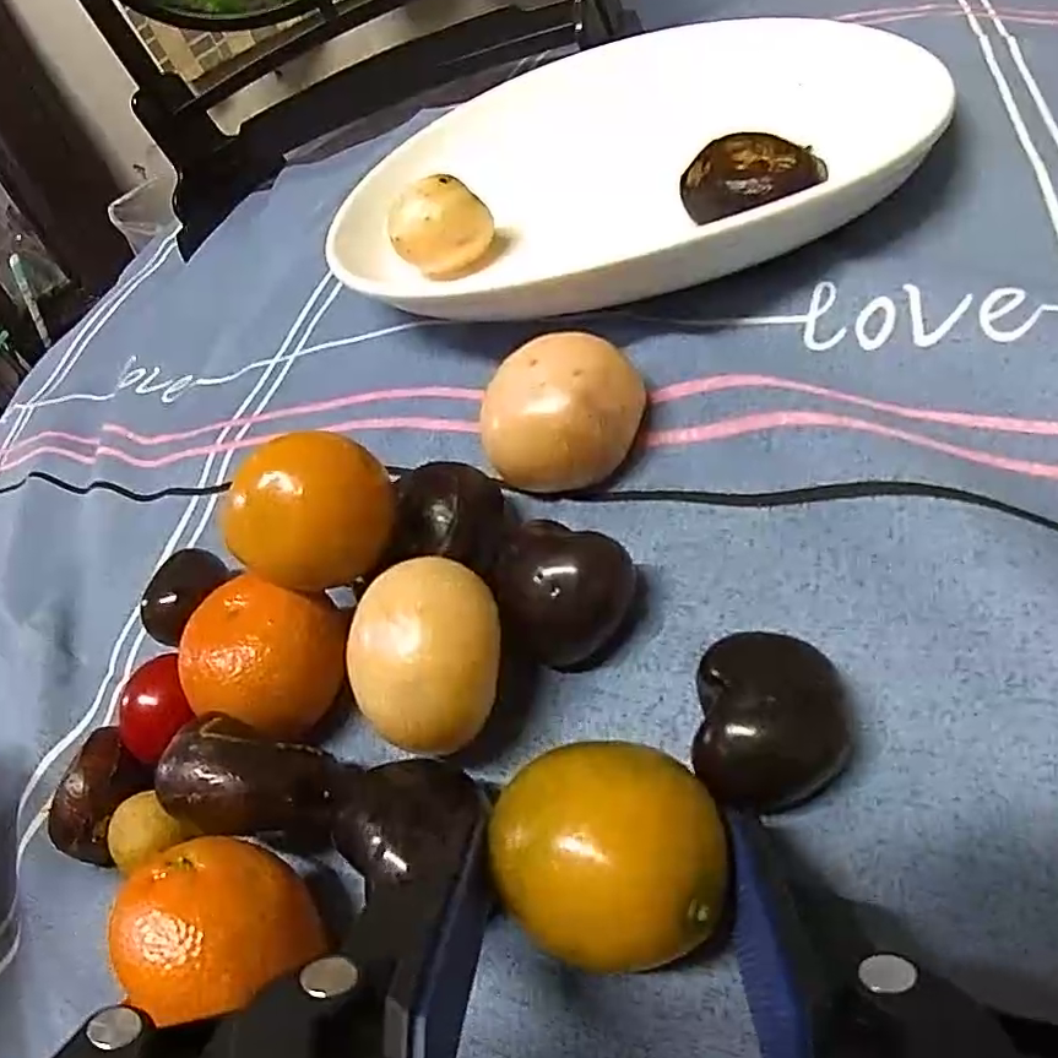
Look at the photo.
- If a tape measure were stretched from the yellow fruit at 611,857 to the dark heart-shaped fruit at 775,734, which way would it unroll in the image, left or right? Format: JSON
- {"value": "right"}
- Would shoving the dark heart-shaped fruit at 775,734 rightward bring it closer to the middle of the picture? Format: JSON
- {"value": "no"}
